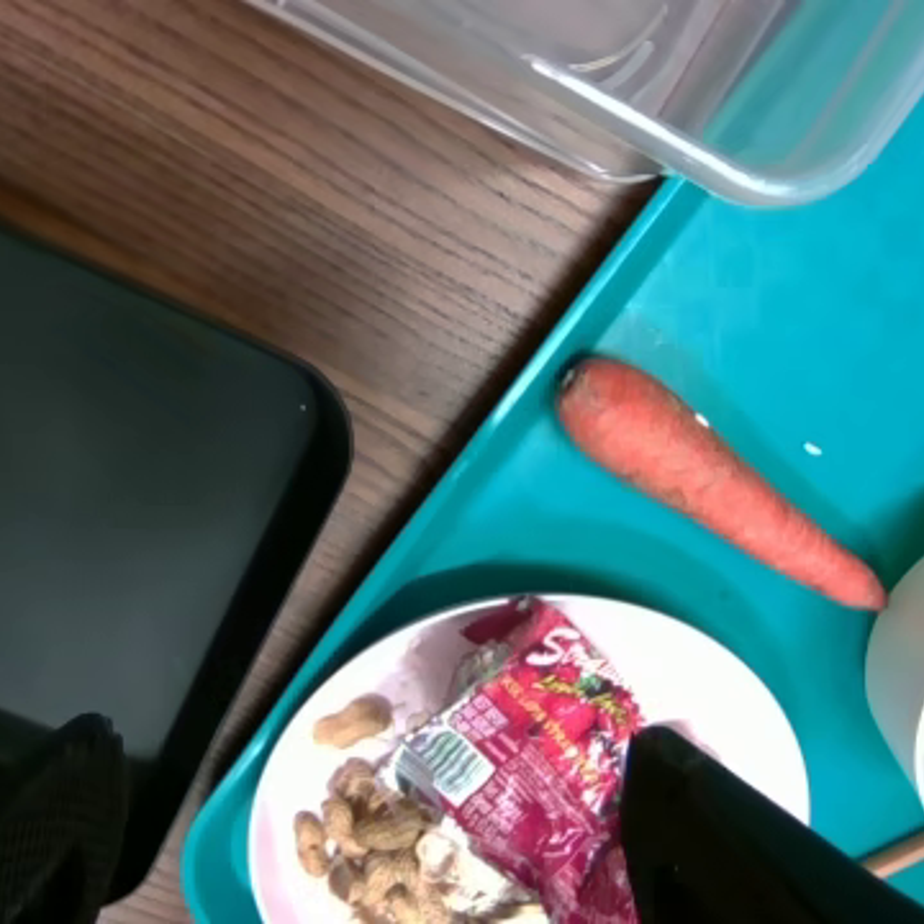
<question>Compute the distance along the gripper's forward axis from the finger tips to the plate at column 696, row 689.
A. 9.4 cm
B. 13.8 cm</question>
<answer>B.</answer>
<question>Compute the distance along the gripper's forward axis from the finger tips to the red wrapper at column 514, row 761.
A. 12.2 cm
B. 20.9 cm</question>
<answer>A.</answer>
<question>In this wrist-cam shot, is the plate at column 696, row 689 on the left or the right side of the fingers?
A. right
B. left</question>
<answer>A.</answer>
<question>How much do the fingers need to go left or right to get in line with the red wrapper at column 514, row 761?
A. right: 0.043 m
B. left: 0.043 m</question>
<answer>A.</answer>
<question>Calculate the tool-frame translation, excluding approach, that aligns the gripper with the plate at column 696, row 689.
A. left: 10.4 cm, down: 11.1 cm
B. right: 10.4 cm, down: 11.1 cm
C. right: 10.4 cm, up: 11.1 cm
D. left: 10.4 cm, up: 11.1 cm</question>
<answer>B.</answer>
